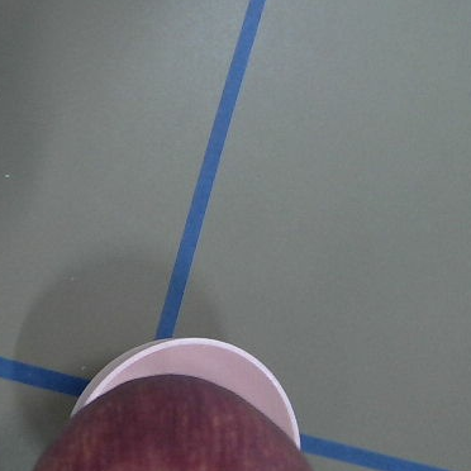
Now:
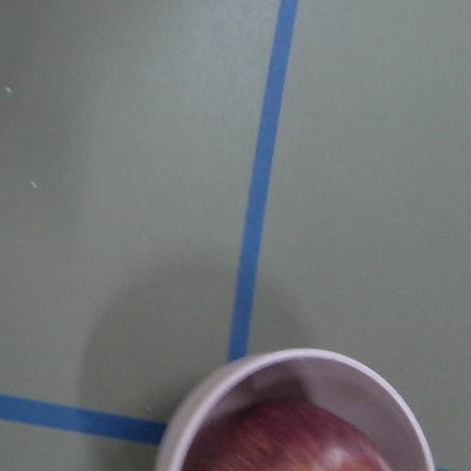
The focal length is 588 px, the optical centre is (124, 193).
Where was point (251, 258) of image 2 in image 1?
[186, 254]
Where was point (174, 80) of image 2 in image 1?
[138, 94]
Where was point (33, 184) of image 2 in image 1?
[6, 173]
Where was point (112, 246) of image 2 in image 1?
[68, 232]
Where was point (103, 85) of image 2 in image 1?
[75, 93]
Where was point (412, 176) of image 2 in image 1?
[335, 197]
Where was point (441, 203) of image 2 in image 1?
[357, 223]
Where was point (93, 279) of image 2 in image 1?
[49, 258]
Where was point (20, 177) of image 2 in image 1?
out of view
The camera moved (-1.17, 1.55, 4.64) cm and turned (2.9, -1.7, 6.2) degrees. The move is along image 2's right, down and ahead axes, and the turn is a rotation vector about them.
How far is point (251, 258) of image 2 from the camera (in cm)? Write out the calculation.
In image 1: (186, 254)
Lens distortion: small
Corrected for the turn = (186, 254) rotated by (-2.9, 1.7, -6.2) degrees = (212, 276)
Parallax in x = 212 − 251 = -39 px
Pixels from centre = 212 − 124 = 88 px
Depth = (focal length × move right − pixels from centre × move ahead) ÷ parallax = (588 × (-1.17) − 88 × 4.64) ÷ (-39) = (-687.96 − 408.32) ÷ (-39) = -1096.28 ÷ (-39) = 28.1 cm
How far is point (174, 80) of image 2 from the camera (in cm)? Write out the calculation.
In image 1: (138, 94)
Lens distortion: small
Corrected for the turn = (138, 94) rotated by (-2.9, 1.7, -6.2) degrees = (146, 122)
Parallax in y = 122 − 80 = 42 px
Pixels from centre = 122 − 193 = -71 px
Depth = (focal length × move down − pixels from centre × move ahead) ÷ parallax = (588 × 1.55 − (-71) × 4.64) ÷ 42 = (911.4 − (-329.44)) ÷ 42 = 1240.84 ÷ 42 = 29.5 cm
